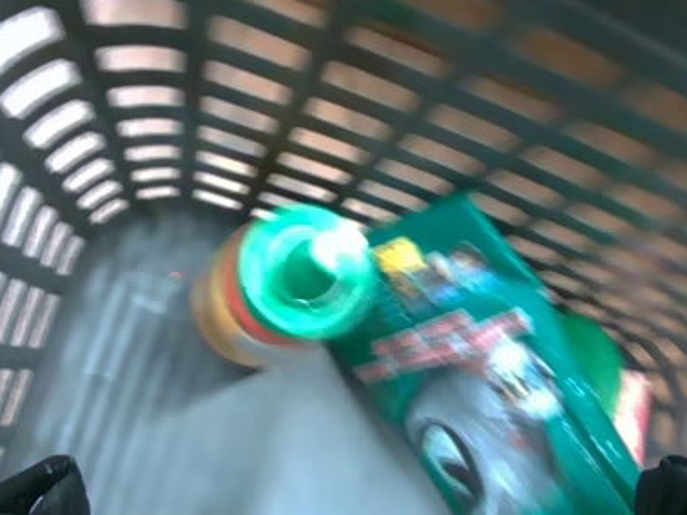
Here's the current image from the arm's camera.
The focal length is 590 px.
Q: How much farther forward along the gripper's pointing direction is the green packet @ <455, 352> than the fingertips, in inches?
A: 6.3 in
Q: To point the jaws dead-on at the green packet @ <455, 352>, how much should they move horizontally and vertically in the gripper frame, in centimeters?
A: Right by 3.9 cm; down by 7.7 cm
